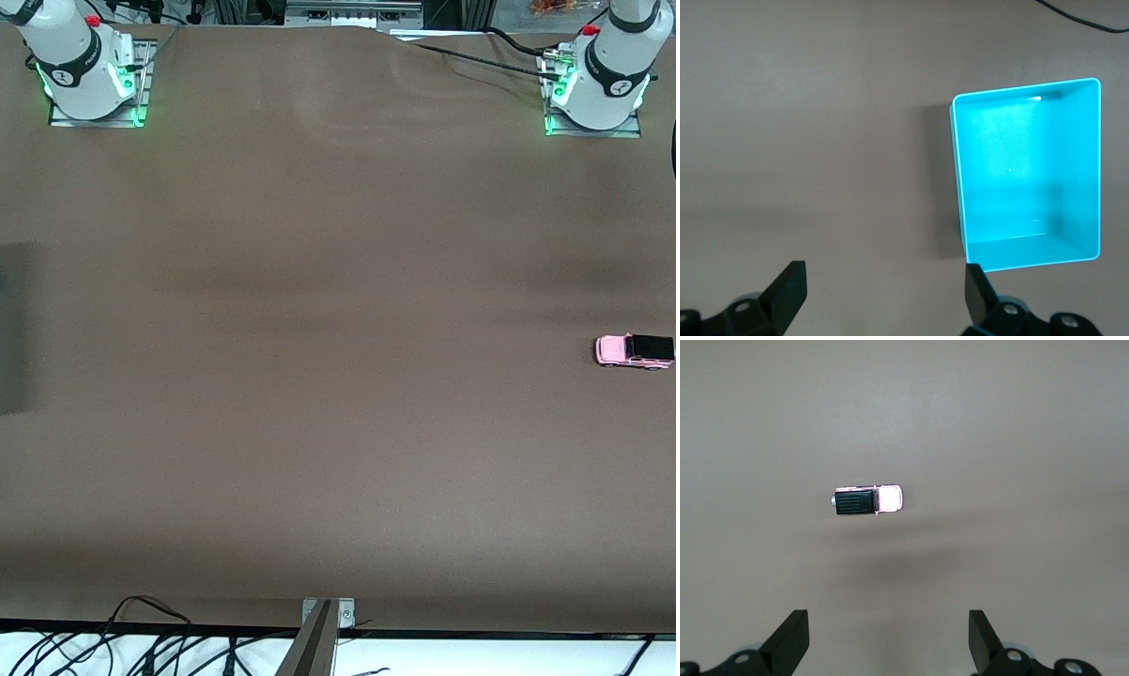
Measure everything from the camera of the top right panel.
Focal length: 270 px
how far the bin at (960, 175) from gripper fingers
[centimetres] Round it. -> Close to 35 cm.
